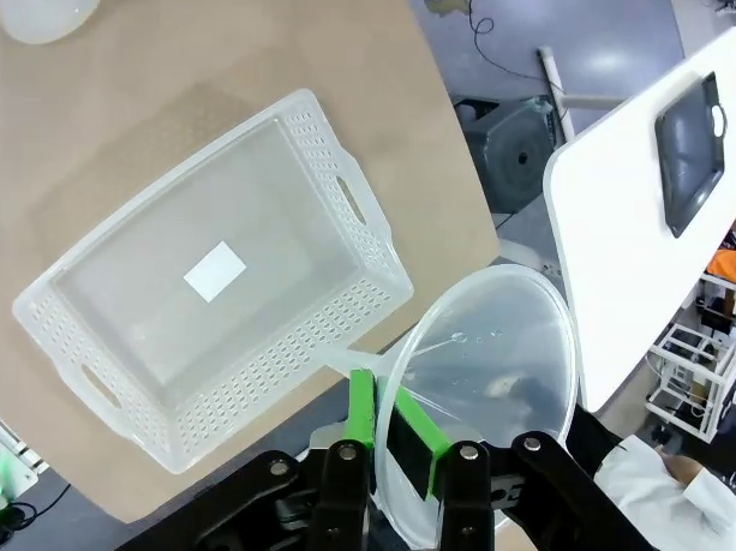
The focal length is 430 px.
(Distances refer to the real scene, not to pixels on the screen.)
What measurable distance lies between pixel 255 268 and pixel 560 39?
192.4 centimetres

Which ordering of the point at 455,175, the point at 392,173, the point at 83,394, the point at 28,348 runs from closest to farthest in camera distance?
the point at 83,394 < the point at 28,348 < the point at 392,173 < the point at 455,175

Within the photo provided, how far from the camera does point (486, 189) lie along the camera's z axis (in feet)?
3.765

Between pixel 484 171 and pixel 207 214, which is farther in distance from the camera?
pixel 484 171

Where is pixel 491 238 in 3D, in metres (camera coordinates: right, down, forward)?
(0.160, -0.048, 0.546)

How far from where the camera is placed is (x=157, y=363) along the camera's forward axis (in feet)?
1.259

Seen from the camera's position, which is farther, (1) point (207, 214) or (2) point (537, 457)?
(1) point (207, 214)

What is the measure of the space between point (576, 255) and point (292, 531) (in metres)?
0.679

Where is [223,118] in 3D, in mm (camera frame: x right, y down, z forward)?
(-129, -141, 358)

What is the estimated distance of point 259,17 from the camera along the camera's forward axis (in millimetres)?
343

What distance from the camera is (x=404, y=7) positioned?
15.96 inches

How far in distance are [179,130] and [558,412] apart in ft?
1.164

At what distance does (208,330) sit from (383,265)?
0.182 metres

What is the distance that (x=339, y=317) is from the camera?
0.426 m

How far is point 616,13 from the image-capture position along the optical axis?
180.3 centimetres

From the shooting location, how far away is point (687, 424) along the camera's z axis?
9.519 ft

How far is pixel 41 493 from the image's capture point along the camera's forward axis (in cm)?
103.9

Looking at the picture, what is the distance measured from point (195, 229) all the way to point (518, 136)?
0.997 metres

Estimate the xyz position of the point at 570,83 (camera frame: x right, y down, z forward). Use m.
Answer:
(0.951, -0.907, 1.755)

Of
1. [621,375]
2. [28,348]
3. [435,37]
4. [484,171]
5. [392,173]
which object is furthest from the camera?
[435,37]

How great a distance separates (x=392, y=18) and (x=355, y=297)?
29.7 cm

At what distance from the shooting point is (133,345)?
0.369 metres

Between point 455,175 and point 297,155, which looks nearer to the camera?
point 297,155
